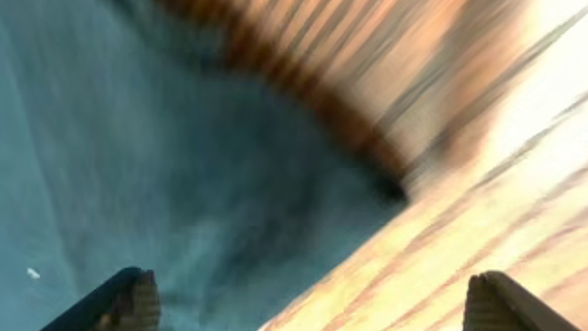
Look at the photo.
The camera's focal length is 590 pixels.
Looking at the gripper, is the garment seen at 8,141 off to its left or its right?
left

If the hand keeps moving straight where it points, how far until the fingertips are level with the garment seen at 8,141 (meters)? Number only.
0.036

